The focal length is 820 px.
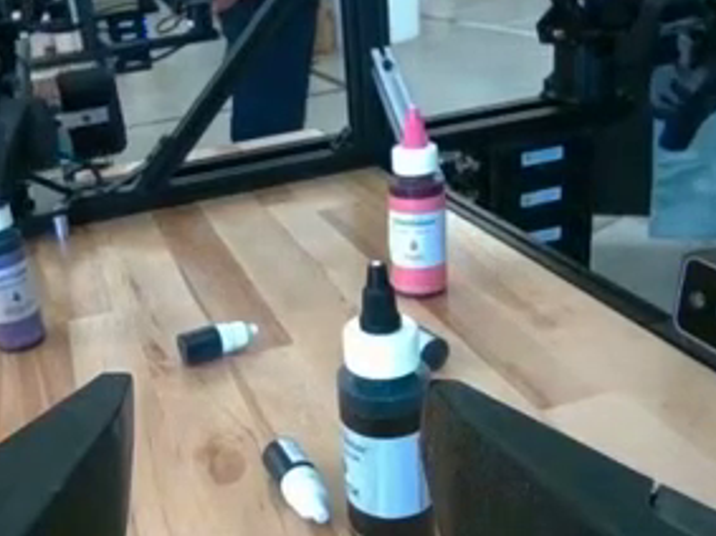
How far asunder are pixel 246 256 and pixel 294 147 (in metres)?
0.231

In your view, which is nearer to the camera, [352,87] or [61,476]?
[61,476]

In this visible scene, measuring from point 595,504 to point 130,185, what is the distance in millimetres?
728

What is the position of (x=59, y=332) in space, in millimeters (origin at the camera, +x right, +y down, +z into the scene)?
(-204, 44, 535)

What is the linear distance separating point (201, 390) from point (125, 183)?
1.189 feet

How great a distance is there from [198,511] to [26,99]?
299 mm

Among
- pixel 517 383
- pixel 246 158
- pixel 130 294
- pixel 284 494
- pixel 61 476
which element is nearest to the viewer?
pixel 61 476

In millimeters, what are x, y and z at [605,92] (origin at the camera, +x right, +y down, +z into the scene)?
(256, -185, 921)

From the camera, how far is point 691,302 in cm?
45.7

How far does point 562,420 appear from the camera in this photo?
0.415 metres

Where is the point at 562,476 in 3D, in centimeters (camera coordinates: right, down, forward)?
(1.9, 2.0, 8.1)

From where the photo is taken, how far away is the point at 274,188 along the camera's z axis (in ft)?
2.608

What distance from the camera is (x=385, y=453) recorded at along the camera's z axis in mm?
312

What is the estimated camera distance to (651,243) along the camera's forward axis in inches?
109.43

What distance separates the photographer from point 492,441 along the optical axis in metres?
0.090

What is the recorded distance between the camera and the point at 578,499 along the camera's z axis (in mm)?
76

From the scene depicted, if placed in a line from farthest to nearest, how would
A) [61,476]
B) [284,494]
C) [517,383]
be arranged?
[517,383] > [284,494] > [61,476]

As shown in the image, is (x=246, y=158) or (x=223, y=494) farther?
(x=246, y=158)

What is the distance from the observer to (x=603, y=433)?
1.321 ft

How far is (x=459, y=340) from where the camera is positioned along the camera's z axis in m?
0.498

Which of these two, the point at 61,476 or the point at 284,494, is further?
the point at 284,494

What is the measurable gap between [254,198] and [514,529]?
70.6cm

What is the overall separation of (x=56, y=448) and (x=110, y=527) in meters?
0.014
